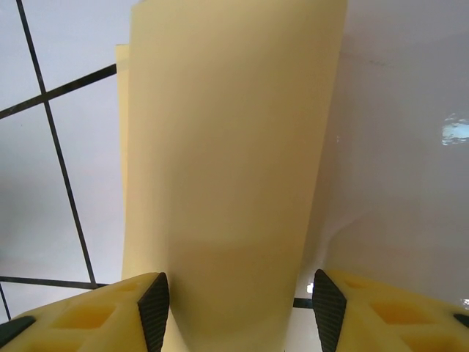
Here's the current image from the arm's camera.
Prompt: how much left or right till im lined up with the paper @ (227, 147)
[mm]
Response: left by 4

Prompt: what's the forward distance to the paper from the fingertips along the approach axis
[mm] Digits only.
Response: 22

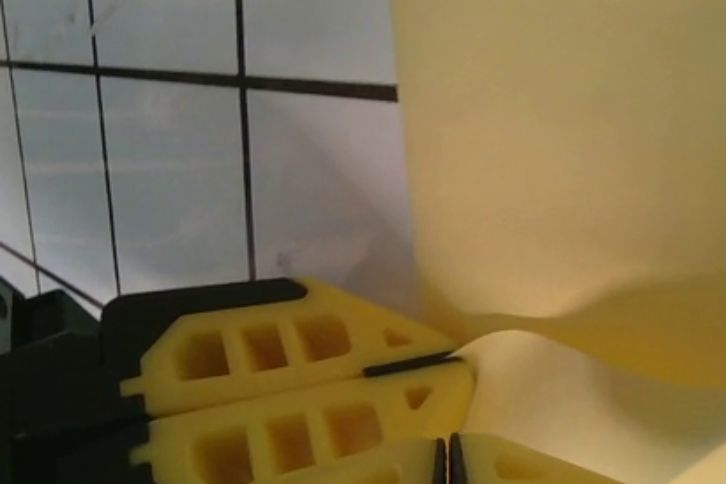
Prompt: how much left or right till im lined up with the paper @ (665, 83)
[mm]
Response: right by 35

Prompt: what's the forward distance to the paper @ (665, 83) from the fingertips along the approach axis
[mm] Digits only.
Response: 43

